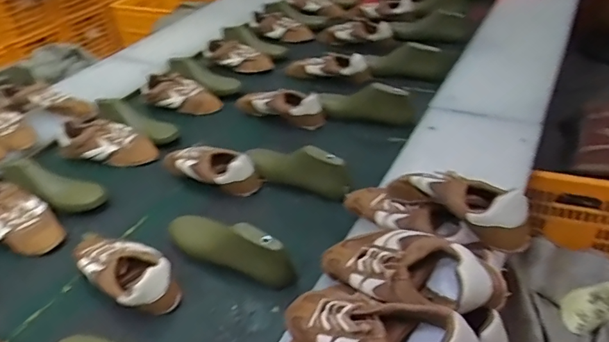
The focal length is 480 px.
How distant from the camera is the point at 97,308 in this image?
0.79m

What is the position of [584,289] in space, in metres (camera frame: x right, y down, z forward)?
(0.574, 0.244, 0.977)

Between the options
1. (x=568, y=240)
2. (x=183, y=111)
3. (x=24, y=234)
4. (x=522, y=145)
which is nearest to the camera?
(x=24, y=234)

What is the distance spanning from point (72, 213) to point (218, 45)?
0.75 metres

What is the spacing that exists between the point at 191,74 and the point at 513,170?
0.92 meters

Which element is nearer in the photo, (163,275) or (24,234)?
(163,275)

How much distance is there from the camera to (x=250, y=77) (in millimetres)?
1535

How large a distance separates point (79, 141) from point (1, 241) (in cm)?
28.6

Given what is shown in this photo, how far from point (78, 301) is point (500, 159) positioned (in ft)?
3.02

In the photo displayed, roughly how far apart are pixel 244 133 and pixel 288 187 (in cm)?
38.4

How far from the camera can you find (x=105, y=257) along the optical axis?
791mm

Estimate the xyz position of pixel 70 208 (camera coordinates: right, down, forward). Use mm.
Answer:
(-493, 79, 1004)

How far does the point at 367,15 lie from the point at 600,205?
1.08 m

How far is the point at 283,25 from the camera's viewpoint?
1.71 m

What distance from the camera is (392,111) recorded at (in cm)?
113.3

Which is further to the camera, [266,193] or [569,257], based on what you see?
[569,257]

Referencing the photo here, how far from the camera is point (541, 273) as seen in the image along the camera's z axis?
0.97 meters

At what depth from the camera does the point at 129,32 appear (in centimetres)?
247.9

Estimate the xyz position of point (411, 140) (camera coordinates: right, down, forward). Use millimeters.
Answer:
(254, -73, 1134)

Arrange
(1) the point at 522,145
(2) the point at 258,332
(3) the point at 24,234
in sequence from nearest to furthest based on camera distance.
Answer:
(2) the point at 258,332, (3) the point at 24,234, (1) the point at 522,145

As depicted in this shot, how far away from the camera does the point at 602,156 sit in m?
1.22

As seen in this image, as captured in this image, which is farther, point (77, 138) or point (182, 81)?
point (182, 81)

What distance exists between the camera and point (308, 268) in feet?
2.94
